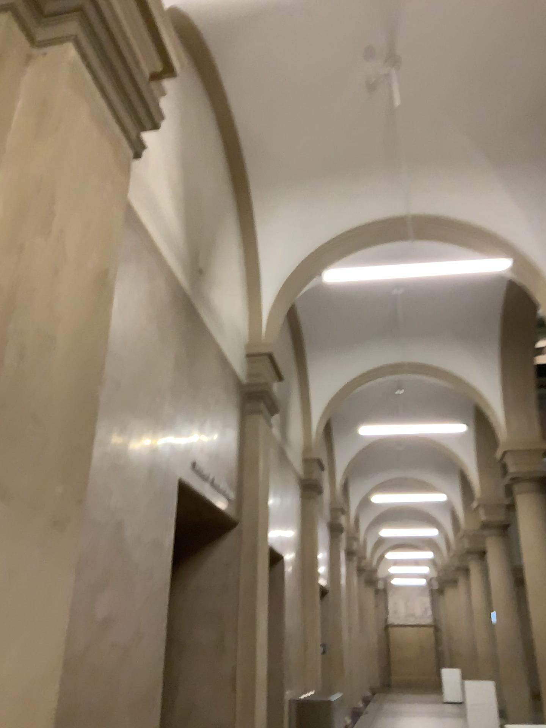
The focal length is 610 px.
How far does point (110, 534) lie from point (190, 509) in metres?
1.42

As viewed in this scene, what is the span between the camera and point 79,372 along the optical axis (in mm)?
2400

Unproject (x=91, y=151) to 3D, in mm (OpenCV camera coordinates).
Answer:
(-792, -914, 2646)

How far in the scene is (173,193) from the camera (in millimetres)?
4672

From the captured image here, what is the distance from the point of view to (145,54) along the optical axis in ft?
10.6

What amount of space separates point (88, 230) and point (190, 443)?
2.40m

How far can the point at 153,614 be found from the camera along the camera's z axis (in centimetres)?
391

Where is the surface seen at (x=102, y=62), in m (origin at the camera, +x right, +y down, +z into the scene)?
(-0.78, -1.37, 2.80)

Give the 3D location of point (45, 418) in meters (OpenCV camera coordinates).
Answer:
(-0.80, 0.20, 2.14)

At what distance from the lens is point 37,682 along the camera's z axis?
198 centimetres

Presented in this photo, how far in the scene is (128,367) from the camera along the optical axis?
372 centimetres

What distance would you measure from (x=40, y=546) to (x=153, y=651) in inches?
86.5

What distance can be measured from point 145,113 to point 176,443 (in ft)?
7.37

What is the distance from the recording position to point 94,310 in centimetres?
254

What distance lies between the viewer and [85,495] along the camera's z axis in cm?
284

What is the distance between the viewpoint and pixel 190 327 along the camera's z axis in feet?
16.2
